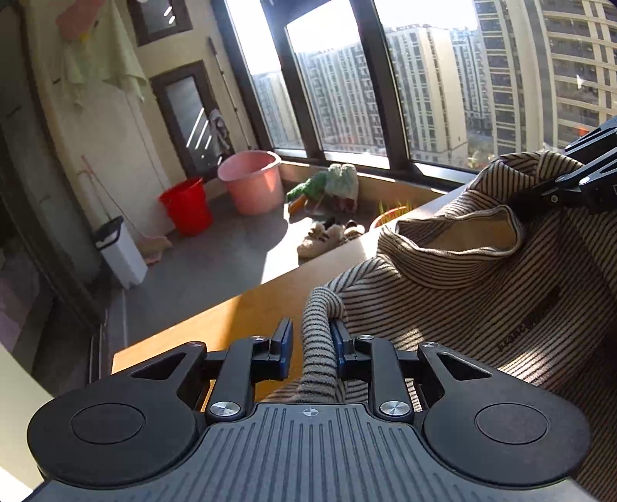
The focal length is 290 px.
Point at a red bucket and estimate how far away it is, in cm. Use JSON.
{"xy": [185, 204], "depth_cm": 174.5}
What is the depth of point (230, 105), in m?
1.954
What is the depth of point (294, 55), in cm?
137.9
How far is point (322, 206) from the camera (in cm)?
157.8
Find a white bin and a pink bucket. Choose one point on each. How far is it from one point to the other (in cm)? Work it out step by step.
White bin: pixel (114, 243), depth ≈ 133.7 cm
Pink bucket: pixel (258, 185), depth ≈ 170.7 cm
Offset across the image ≈ 84.5 cm
Depth offset = 170.7 - 133.7 = 37.0 cm
Total distance = √(offset across the image² + depth offset²) = √(84.5² + 37.0²) = 92.2 cm
